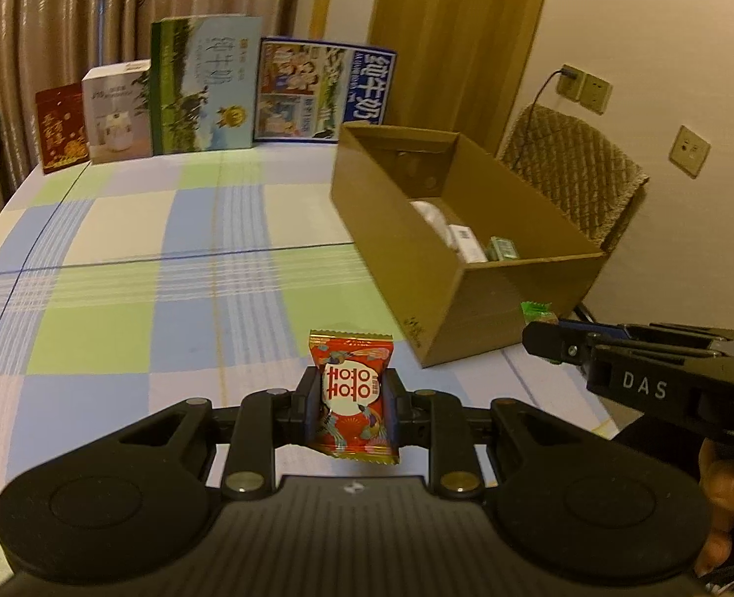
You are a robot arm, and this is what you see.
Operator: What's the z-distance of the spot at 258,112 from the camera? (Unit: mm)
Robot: 657 millimetres or so.
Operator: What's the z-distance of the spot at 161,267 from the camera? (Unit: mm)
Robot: 396 millimetres or so.
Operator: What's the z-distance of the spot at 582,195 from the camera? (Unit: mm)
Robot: 745 millimetres or so.
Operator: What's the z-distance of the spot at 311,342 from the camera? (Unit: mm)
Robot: 171 millimetres or so.
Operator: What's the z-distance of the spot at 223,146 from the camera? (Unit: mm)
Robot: 644 millimetres or so.
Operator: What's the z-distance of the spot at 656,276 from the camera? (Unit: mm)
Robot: 657 millimetres or so.
